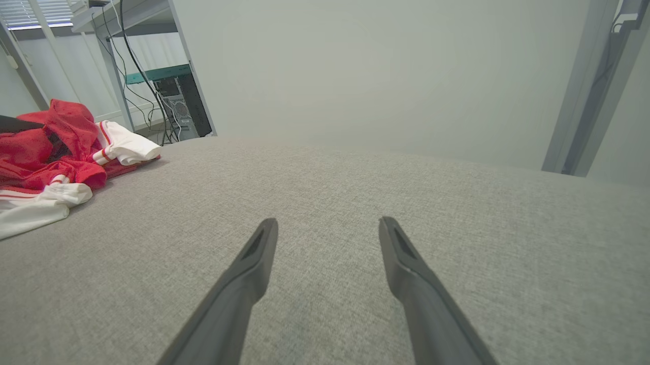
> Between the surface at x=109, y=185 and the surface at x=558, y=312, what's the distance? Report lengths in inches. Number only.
16.0
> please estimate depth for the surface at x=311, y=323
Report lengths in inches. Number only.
4.1
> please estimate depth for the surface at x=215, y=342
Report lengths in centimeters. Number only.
5.8
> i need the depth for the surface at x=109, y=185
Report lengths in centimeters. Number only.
29.6
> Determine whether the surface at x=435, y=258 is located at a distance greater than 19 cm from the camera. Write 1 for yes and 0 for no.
0
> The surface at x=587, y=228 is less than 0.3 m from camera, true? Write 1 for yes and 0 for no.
1
